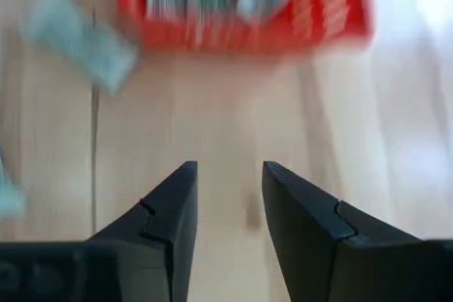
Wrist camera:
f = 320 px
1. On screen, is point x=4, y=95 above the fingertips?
Yes.
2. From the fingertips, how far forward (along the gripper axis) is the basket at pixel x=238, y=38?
Roughly 5.0 cm.
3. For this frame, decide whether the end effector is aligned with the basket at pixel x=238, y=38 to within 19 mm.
No.
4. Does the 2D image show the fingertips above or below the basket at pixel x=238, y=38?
Below.
